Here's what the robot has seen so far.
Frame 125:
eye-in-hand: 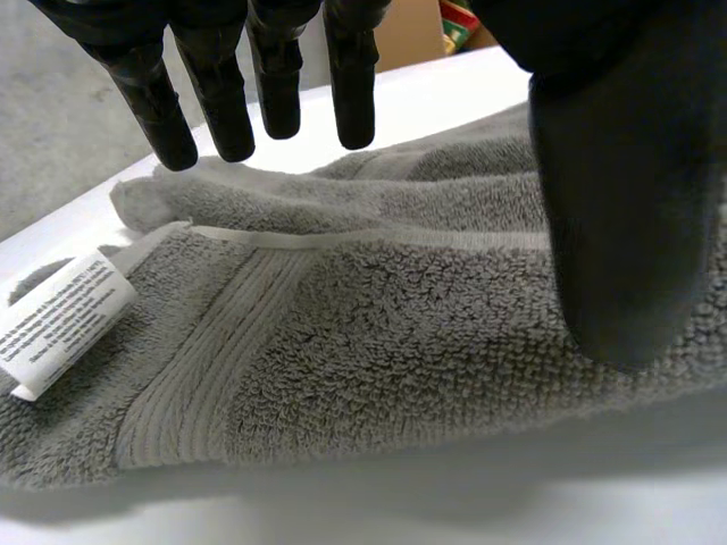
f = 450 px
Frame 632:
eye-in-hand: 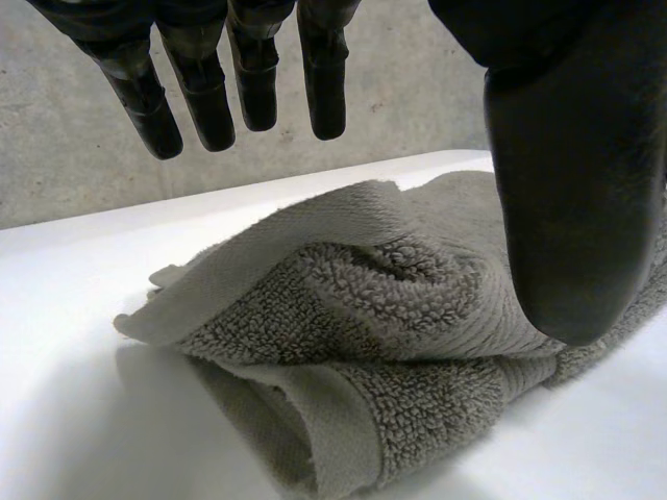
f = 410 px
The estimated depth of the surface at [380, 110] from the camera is 812 millimetres.
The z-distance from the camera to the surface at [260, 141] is 681 millimetres.
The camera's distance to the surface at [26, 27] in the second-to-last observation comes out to 578 millimetres.
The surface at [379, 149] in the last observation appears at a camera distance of 836 millimetres.
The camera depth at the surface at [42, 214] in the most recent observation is 528 millimetres.
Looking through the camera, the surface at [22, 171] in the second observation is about 506 millimetres away.
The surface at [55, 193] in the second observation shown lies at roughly 532 millimetres from the camera.
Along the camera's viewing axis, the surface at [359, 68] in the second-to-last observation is 143 millimetres out.
